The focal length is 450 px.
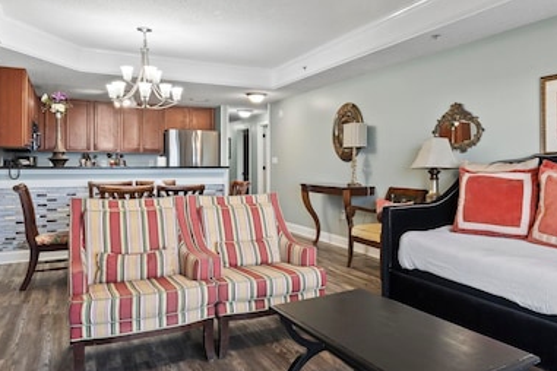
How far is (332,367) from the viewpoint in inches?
95.9

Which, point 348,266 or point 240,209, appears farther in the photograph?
point 348,266

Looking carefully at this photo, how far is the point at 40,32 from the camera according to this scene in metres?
4.82

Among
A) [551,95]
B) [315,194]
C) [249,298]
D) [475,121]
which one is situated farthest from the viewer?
[315,194]

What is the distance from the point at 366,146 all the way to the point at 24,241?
12.6 ft

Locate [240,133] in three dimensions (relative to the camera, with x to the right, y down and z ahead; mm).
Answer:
(-823, -1199, 10690)

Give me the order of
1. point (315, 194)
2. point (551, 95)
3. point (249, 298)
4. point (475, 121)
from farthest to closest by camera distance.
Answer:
1. point (315, 194)
2. point (475, 121)
3. point (551, 95)
4. point (249, 298)

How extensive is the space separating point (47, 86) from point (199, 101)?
2.11 meters

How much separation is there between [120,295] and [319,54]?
12.1ft

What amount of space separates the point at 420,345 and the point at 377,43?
3.26 metres

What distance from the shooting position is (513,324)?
7.25ft

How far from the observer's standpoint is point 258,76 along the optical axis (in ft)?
20.9

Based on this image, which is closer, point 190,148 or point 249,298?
point 249,298

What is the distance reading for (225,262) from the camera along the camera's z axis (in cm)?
301

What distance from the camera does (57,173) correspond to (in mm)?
5330

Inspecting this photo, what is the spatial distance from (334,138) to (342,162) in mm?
405

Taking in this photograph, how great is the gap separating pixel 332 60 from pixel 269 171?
339 centimetres

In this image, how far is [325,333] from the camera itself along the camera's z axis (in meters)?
1.78

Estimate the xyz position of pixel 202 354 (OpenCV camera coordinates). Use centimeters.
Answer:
(-42, 96, 270)

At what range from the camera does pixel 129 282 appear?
8.85ft

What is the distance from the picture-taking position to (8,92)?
17.6ft

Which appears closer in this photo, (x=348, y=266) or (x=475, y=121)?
(x=475, y=121)

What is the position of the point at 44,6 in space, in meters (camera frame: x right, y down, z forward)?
(-1.91, -1.49, 4.08)
